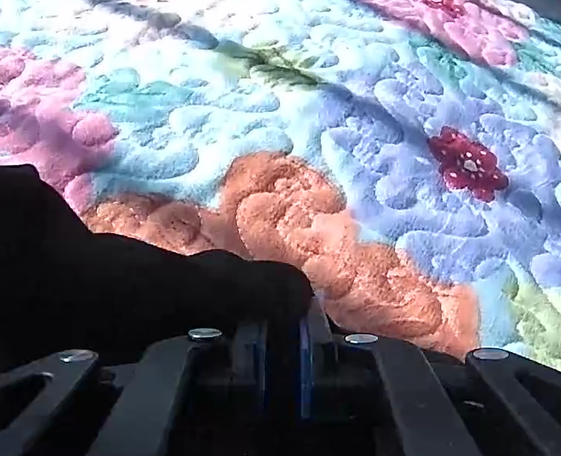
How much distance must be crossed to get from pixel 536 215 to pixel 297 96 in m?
0.135

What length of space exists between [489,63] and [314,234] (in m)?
0.230

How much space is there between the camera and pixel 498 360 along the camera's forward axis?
88 mm

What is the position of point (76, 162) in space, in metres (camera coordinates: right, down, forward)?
(-0.082, -0.025, 0.229)

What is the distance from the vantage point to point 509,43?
16.58 inches

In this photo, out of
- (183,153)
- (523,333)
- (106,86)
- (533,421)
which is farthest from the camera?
(106,86)

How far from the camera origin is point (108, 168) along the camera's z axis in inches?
9.09

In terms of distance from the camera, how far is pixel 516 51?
1.350ft

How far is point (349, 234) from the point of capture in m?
0.238

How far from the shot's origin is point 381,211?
251 millimetres

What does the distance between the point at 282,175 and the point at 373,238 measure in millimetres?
47

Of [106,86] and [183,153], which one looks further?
[106,86]

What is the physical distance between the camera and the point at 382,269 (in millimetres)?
227

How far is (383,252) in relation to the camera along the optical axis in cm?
23.4

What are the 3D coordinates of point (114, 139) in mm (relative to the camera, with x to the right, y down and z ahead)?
(-70, -37, 243)

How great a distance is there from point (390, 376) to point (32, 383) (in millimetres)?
54

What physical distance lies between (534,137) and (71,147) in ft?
0.836

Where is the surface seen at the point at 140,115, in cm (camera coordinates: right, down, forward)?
(-6.3, -5.0, 25.9)

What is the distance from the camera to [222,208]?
0.753ft

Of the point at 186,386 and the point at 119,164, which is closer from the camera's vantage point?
the point at 186,386

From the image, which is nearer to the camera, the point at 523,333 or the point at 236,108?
the point at 523,333

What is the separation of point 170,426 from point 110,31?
28.9 cm

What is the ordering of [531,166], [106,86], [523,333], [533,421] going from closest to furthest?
[533,421]
[523,333]
[106,86]
[531,166]
